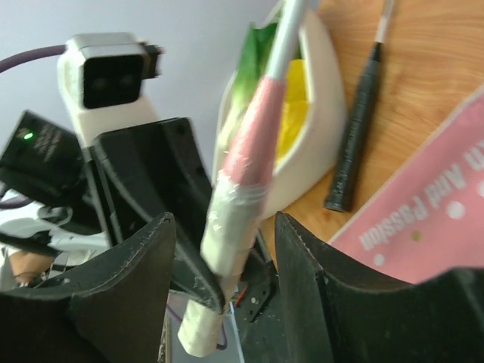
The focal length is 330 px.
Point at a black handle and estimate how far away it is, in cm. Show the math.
Location: (339, 200)
Opposite edges: (337, 210), (370, 59)
Apparent size = √((370 - 337)² + (210 - 59)²) = 155 px
Actual size ≈ 18.3 cm
Distance = focal length · actual size / apparent size = 330 · 18.3 / 155 = 39.0 cm
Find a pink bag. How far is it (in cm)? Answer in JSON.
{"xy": [457, 213], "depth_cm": 21.7}
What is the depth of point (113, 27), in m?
0.617
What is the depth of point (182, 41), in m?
0.646
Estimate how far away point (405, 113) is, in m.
0.331
